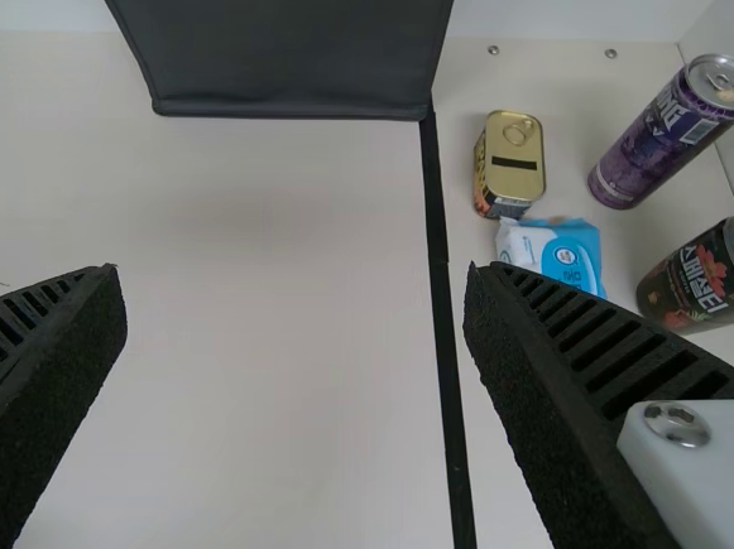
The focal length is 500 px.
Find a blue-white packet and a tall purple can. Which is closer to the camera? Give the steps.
Blue-white packet: pixel (561, 251), depth ≈ 42.3 cm
Tall purple can: pixel (690, 114), depth ≈ 38.2 cm
Comparison: 38.2 < 42.3
Closer: tall purple can
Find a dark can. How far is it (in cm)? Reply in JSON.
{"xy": [685, 295], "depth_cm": 39.7}
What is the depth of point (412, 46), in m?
0.462
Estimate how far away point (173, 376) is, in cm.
42.4
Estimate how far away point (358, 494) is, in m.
0.389
